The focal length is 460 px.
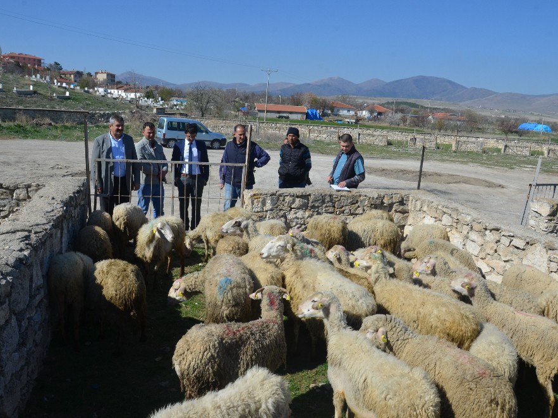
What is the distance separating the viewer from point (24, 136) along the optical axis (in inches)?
1082

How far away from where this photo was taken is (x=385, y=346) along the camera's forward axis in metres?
4.22

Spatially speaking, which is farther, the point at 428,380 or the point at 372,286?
the point at 372,286

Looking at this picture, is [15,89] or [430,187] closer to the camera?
[430,187]

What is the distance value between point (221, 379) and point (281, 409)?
2.80ft

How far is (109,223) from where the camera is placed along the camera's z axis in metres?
7.35

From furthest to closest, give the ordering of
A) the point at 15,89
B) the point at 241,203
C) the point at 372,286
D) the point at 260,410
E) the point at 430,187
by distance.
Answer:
1. the point at 15,89
2. the point at 430,187
3. the point at 241,203
4. the point at 372,286
5. the point at 260,410

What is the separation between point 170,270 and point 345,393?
169 inches

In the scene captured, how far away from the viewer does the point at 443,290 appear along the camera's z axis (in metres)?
5.57

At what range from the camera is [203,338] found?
3964 millimetres

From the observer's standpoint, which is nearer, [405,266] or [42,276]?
[42,276]

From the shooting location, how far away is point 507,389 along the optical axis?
142 inches

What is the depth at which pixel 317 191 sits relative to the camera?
8934 mm

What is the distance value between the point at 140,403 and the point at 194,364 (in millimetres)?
833

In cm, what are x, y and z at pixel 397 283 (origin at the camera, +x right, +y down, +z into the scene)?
(140, 89, 541)

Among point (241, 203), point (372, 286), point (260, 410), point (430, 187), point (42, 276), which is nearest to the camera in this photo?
point (260, 410)

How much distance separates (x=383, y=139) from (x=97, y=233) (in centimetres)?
3810

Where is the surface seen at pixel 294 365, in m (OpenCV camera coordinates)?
(0.17, 1.73, 5.03)

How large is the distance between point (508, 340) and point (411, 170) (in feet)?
67.7

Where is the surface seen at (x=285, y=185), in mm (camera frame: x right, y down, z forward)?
(142, -486, 9382)

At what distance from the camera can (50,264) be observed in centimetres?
507

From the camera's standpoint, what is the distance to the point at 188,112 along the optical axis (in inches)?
2229

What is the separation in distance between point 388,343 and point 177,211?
7.91m
